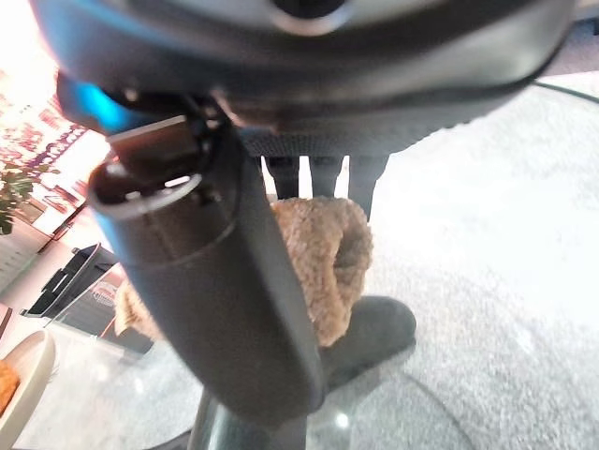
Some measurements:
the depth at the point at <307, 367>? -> Around 86 millimeters.
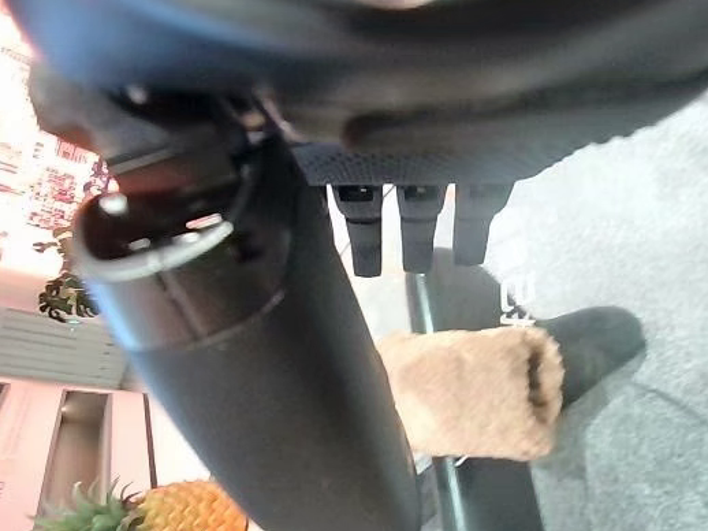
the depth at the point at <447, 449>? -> Around 262 millimeters.
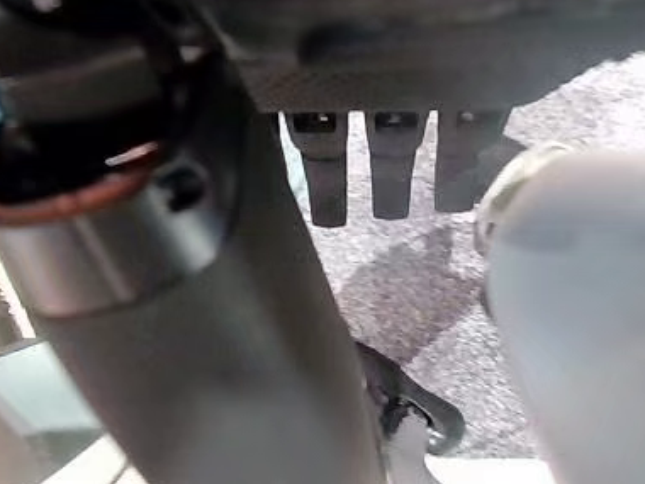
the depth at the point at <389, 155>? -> Around 126 millimeters.
